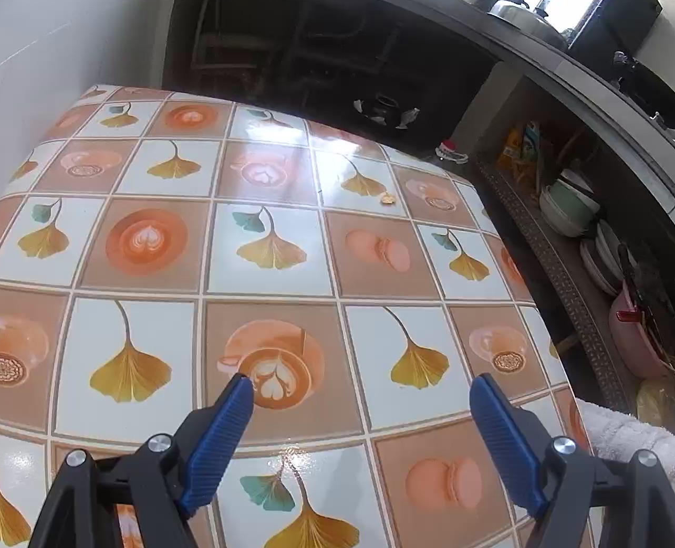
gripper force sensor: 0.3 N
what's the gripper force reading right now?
0.3 N
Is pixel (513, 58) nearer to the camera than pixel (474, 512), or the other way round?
pixel (474, 512)
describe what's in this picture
A two-fingered gripper with blue pads is over a table covered in a ginkgo-leaf and coffee-cup check pattern, with a shelf of dishes under a counter on the right.
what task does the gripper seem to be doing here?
unclear, maybe clearing or wiping a table
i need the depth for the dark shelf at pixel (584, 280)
0.646m
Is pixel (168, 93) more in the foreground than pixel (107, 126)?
no
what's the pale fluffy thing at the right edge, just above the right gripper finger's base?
looks like a whitish towel or cloth
